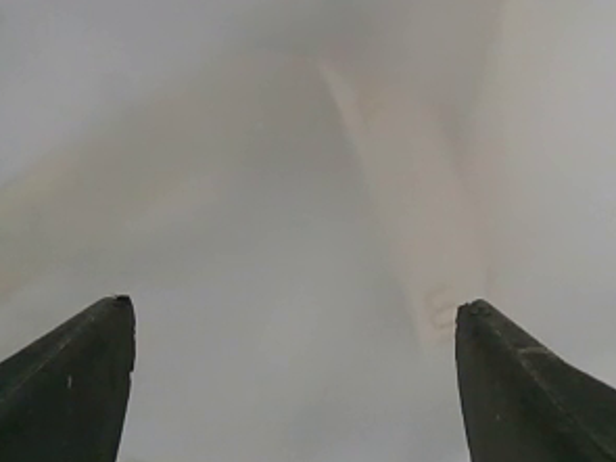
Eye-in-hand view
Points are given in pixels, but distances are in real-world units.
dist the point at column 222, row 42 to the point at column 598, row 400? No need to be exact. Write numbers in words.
six inches
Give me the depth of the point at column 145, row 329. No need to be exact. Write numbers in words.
ten inches
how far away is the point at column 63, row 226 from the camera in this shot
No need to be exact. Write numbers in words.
nine inches
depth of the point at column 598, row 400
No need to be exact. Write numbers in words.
four inches
